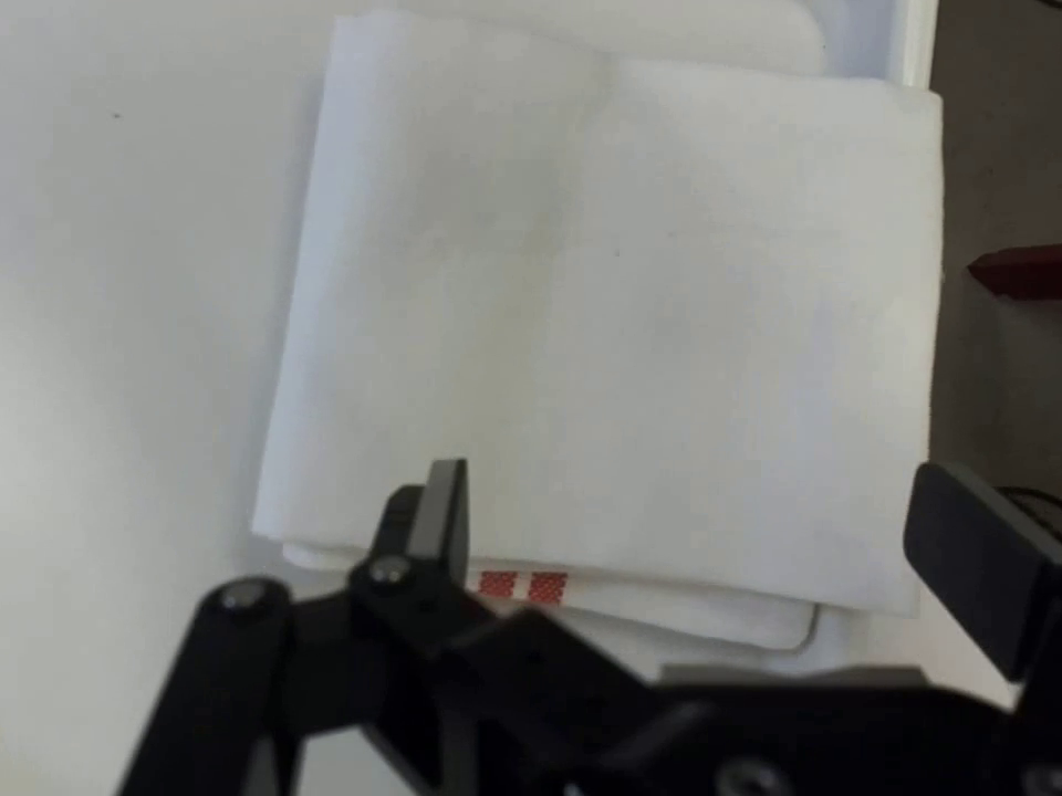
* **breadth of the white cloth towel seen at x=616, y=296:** 17.6 cm
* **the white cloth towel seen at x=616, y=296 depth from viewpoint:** 22.5 cm
